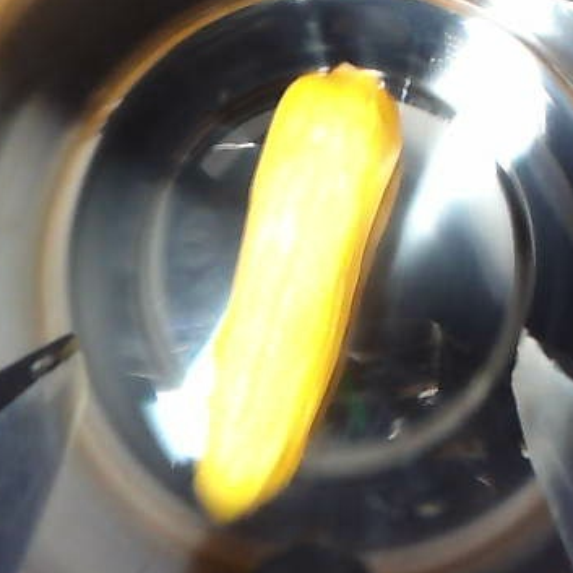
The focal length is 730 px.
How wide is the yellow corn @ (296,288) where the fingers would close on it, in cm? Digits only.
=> 3.4
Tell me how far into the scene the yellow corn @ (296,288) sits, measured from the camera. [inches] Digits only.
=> 7.8
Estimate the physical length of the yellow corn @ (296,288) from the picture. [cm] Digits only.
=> 13.3
